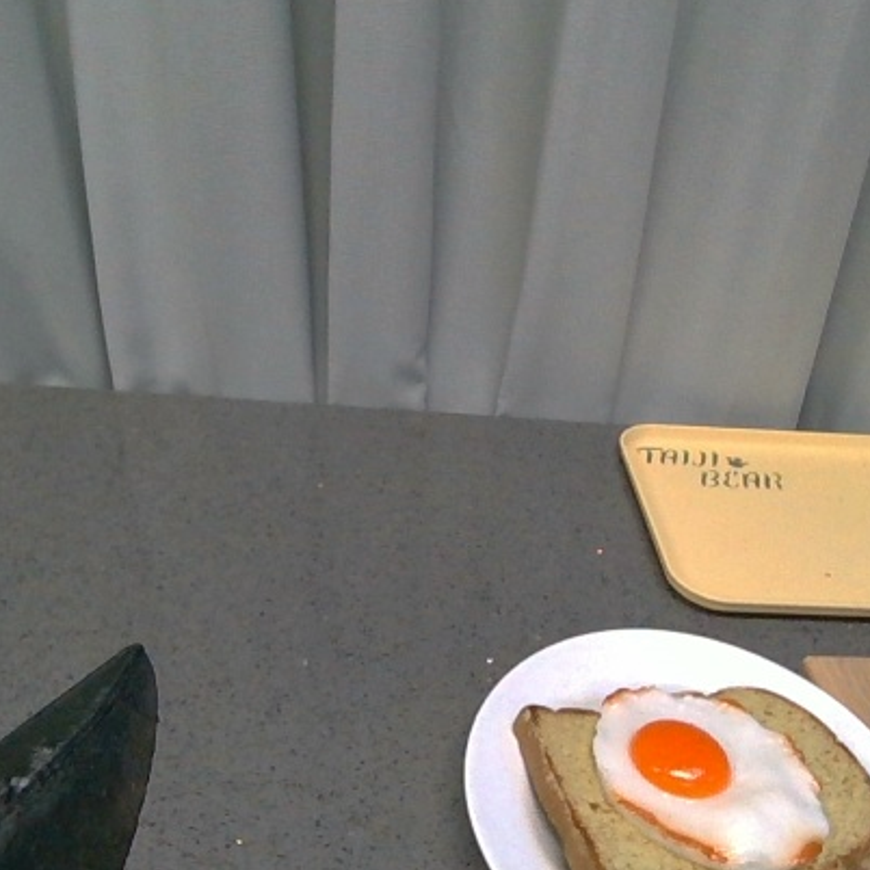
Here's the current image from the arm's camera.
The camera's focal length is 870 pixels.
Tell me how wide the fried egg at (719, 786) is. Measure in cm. 9.4 cm.
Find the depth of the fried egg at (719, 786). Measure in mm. 341 mm.
